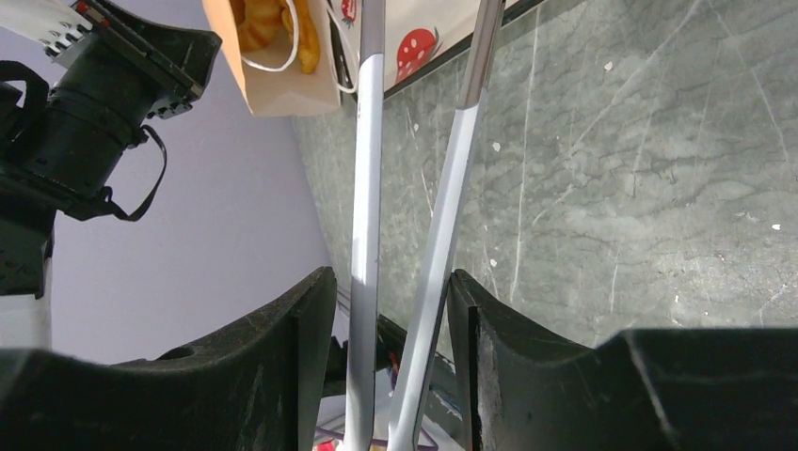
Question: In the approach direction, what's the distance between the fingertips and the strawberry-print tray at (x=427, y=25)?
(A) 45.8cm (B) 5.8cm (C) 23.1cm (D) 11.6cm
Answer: C

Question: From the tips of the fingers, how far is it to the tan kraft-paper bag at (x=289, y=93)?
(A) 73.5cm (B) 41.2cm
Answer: B

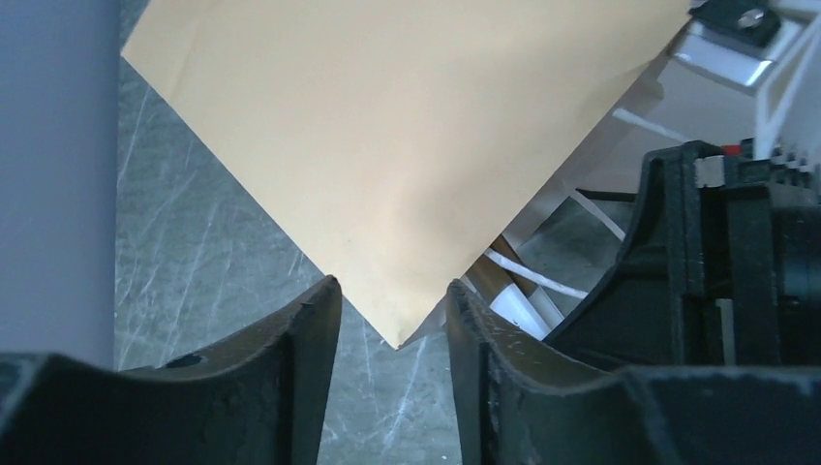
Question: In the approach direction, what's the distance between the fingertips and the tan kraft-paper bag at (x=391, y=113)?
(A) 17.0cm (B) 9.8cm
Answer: B

